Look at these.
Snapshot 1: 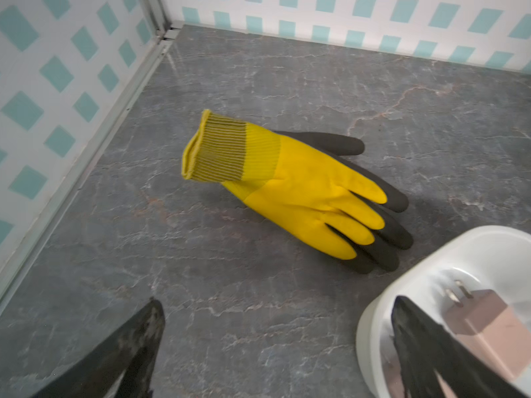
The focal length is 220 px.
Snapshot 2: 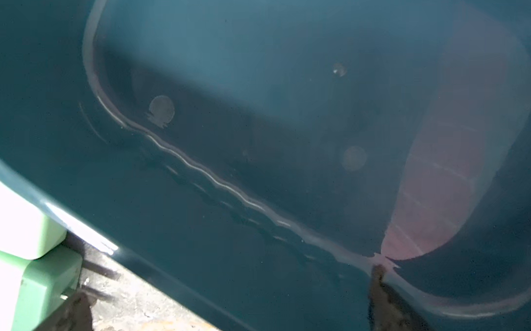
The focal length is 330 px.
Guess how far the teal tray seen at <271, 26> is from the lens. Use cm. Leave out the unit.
14.2
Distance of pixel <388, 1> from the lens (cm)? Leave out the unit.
14.1
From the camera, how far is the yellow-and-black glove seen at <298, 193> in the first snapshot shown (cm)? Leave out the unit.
22.6
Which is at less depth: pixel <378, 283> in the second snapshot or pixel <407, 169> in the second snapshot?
pixel <378, 283> in the second snapshot
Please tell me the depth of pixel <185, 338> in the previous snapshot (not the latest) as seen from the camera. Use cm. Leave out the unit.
19.2
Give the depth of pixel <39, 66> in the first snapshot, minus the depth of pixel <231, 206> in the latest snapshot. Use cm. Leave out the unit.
11.5
